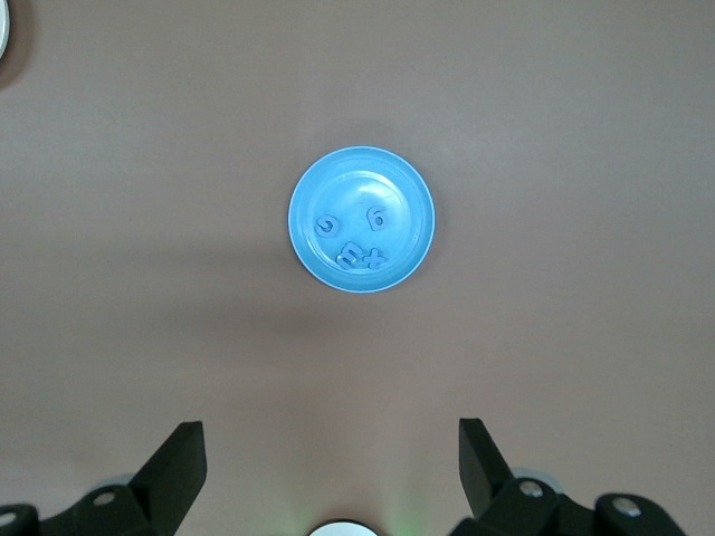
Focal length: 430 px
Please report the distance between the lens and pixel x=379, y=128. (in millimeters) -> 584 mm
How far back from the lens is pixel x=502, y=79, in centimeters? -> 56.7 cm
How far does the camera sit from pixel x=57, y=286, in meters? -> 0.637 m
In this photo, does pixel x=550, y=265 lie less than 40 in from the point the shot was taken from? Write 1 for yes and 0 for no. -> 1
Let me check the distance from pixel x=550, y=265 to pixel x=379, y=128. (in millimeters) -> 306 mm
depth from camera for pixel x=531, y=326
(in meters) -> 0.628 m
